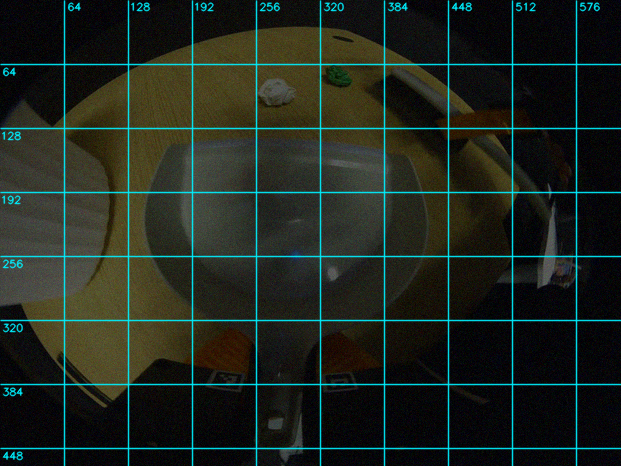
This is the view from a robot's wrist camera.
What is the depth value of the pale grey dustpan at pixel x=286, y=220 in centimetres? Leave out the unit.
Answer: 16.7
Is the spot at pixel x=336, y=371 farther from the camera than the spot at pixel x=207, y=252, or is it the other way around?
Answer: spot at pixel x=207, y=252
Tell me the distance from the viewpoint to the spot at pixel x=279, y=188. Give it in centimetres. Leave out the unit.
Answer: 16.7
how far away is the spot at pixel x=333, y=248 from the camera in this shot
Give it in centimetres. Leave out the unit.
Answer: 16.7
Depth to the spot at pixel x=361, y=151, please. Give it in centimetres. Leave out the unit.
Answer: 16.8
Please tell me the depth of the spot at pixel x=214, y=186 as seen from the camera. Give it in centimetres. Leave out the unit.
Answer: 16.0
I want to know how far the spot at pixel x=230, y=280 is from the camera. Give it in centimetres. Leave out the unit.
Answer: 15.0
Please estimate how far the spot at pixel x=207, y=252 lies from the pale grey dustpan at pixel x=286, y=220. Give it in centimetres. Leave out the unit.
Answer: 7.3
